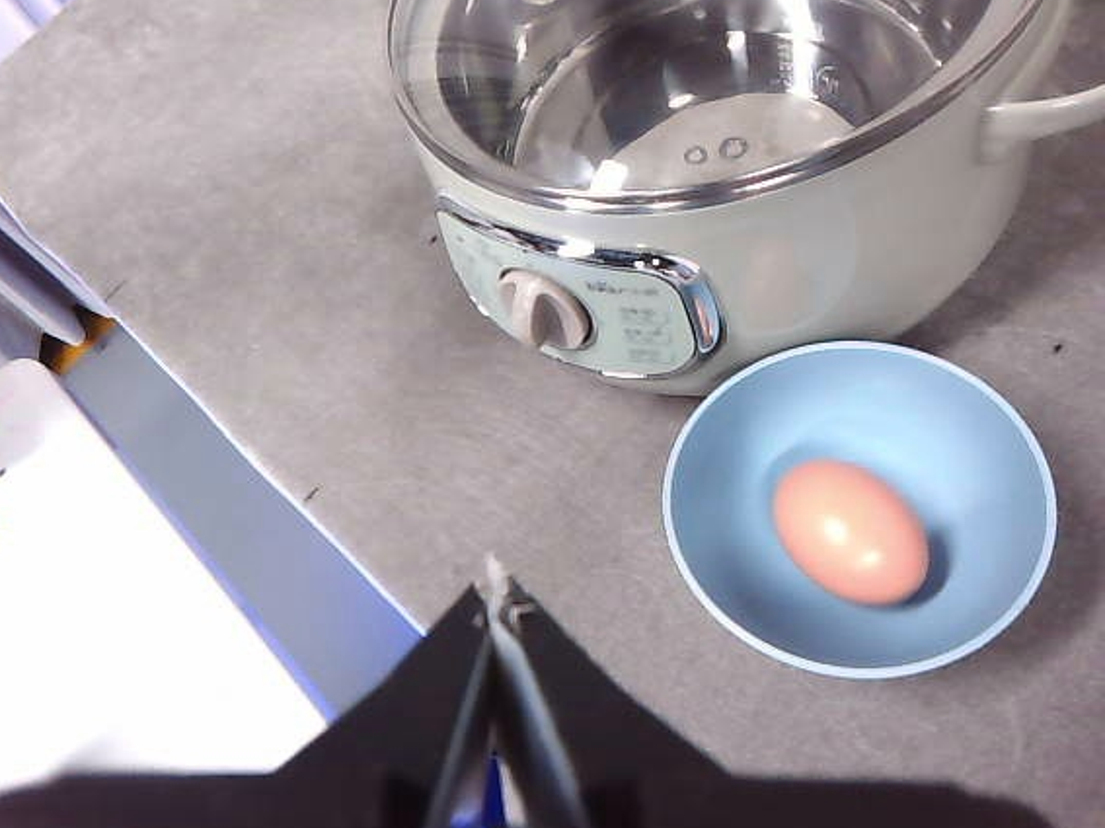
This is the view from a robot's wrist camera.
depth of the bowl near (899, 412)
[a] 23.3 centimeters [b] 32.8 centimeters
b
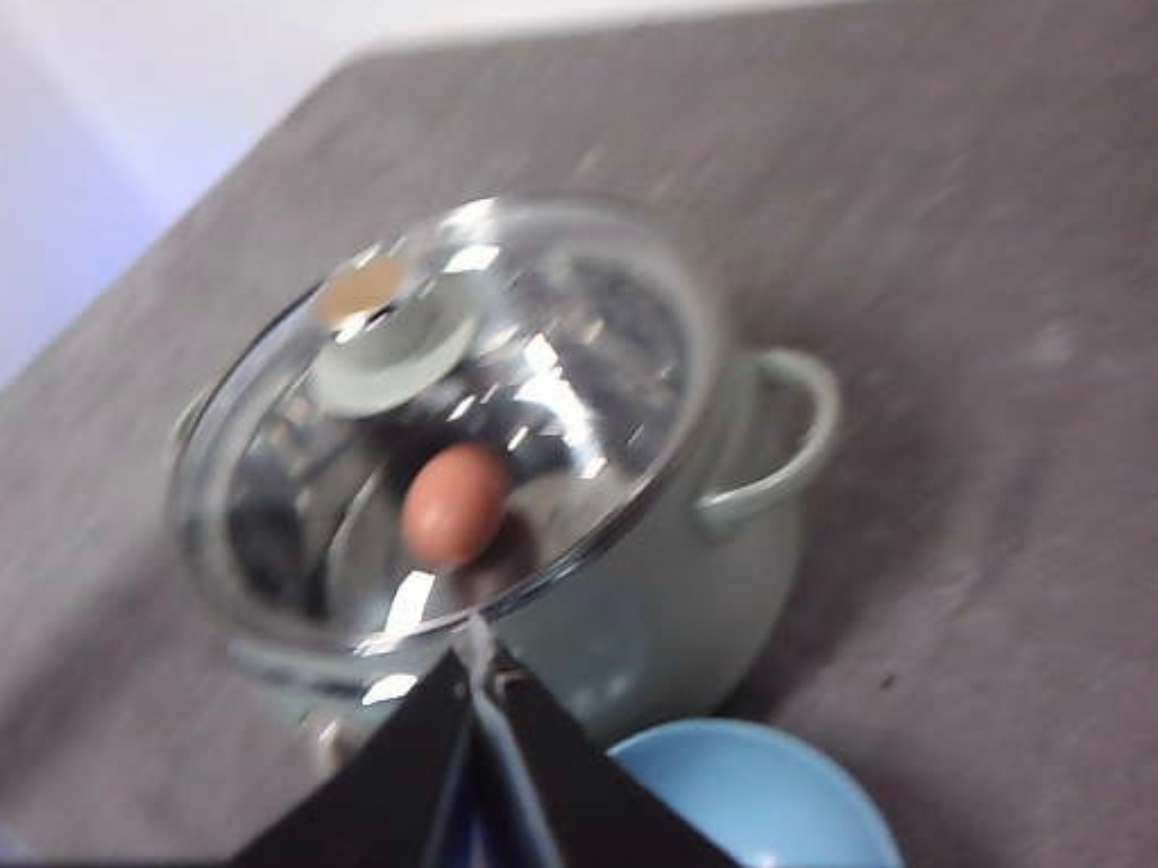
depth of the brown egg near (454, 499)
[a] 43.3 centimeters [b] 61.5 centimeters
a
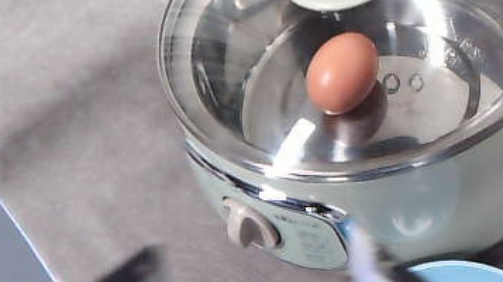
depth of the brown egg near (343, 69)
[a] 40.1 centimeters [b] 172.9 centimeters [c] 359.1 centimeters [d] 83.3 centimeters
a
